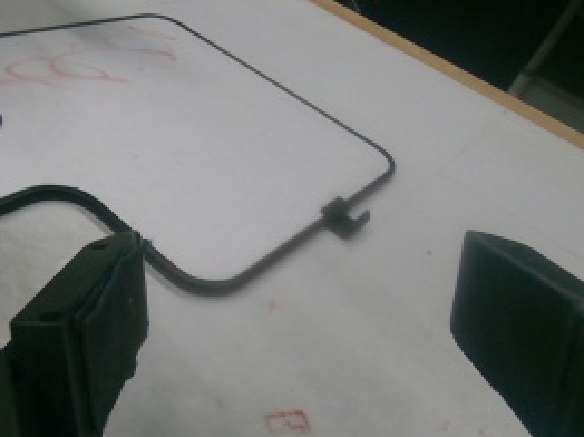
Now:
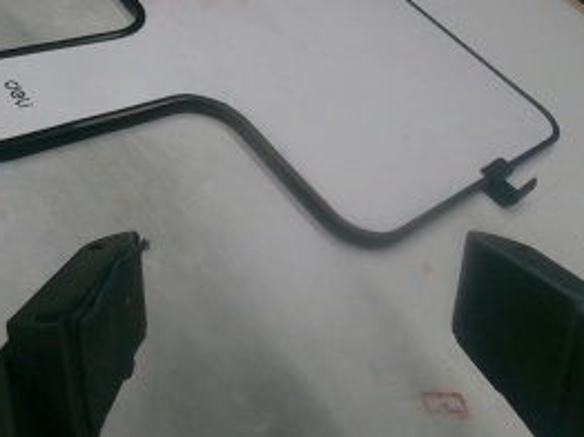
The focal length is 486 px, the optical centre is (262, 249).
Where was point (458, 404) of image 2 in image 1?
[299, 421]
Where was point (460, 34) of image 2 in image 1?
[308, 93]
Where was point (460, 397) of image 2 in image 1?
[302, 414]
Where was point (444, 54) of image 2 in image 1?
[290, 114]
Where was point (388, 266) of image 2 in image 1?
[235, 309]
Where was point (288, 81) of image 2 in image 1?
[140, 159]
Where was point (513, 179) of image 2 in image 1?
[353, 213]
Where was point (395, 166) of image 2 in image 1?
[240, 219]
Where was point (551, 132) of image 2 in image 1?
[388, 167]
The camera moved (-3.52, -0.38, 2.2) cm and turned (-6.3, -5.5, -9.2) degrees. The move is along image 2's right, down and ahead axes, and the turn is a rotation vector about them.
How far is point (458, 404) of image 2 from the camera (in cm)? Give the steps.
In image 1: (299, 421)
Lens distortion: small
Without the rotation = (299, 421) rotated by (6.3, 5.5, 9.2) degrees = (321, 372)
Shift in x = 321 − 458 = -137 px
Pixels from centre = 321 − 262 = 59 px
Depth = (focal length × move right − pixels from centre × move ahead) / shift = (486 × (-3.52) − 59 × 2.2) / (-137) = (-1710.72 − 129.8) / (-137) = -1840.52 / (-137) = 13.4 cm
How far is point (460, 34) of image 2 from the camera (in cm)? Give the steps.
In image 1: (308, 93)
Lens distortion: small
Without the rotation = (308, 93) rotated by (6.3, 5.5, 9.2) degrees = (389, 43)
Shift in x = 389 − 460 = -71 px
Pixels from centre = 389 − 262 = 127 px
Depth = (focal length × move right − pixels from centre × move ahead) / shift = (486 × (-3.52) − 127 × 2.2) / (-71) = (-1710.72 − 279.4) / (-71) = -1990.12 / (-71) = 28.0 cm
